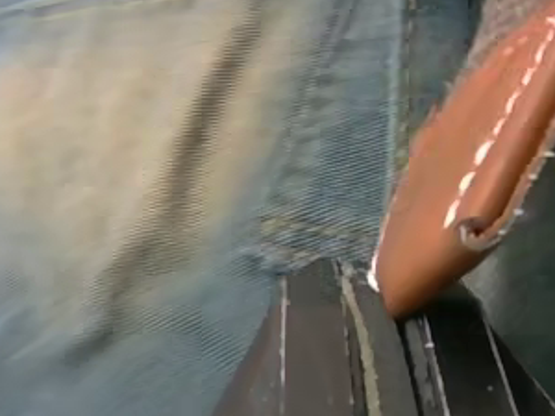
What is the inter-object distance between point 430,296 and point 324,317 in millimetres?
11

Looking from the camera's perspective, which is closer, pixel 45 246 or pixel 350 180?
pixel 350 180

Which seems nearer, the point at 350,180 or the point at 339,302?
the point at 339,302

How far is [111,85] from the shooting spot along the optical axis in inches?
9.81

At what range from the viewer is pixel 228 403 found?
68 mm

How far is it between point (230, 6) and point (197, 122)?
1.54 inches

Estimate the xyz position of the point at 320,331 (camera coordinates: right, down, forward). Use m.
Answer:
(0.004, 0.012, 0.071)

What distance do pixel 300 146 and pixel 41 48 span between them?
0.522ft

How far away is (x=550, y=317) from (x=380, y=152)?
0.06 m

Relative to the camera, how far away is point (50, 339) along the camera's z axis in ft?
0.66

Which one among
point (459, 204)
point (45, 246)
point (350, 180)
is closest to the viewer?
point (459, 204)

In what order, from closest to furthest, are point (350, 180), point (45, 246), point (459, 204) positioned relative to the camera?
point (459, 204)
point (350, 180)
point (45, 246)

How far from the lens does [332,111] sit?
17.6 cm

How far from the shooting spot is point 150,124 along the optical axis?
0.22 metres

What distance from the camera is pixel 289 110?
18.5 cm

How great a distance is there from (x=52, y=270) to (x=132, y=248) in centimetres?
3.8

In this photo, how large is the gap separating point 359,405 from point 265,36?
0.16m

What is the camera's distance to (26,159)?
0.26m

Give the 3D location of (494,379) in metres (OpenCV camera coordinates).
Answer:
(0.020, 0.016, 0.066)

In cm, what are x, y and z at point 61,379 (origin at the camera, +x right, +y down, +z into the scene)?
(-5.6, 4.5, 19.1)

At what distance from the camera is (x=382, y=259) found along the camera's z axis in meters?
0.08

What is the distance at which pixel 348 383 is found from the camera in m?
0.07
